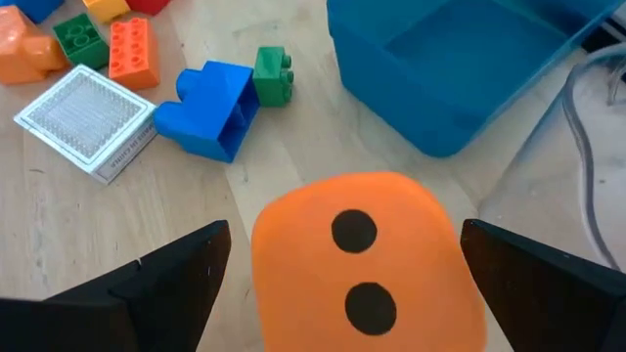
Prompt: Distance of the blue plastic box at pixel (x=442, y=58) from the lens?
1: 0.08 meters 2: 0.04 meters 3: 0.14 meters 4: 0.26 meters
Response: 4

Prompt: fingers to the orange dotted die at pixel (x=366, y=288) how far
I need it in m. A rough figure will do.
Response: 0.02 meters.

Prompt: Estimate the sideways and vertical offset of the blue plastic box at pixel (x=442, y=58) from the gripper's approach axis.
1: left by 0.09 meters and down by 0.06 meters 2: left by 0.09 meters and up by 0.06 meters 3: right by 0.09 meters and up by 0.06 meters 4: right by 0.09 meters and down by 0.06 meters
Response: 3

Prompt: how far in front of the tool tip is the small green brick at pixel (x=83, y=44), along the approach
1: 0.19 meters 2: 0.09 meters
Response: 1

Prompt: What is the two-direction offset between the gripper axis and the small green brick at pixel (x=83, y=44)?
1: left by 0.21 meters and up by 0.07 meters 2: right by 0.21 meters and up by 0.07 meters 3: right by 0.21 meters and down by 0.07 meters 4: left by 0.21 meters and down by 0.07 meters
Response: 1

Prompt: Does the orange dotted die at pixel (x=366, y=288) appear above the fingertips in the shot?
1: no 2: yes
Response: 1

